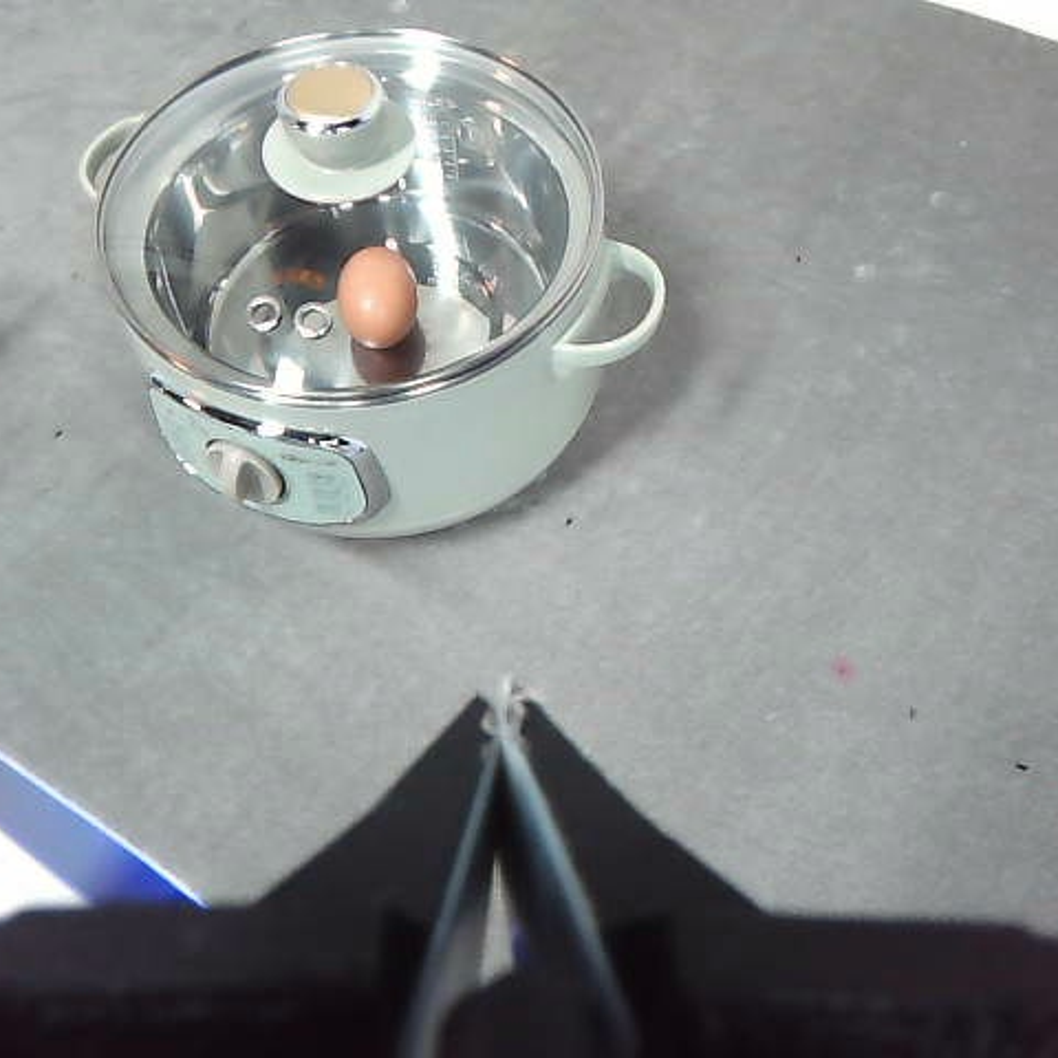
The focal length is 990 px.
The width across the pot at (366, 422) works out to 23.7 centimetres.
The picture puts the pot at (366, 422) at a depth of 42.6 centimetres.
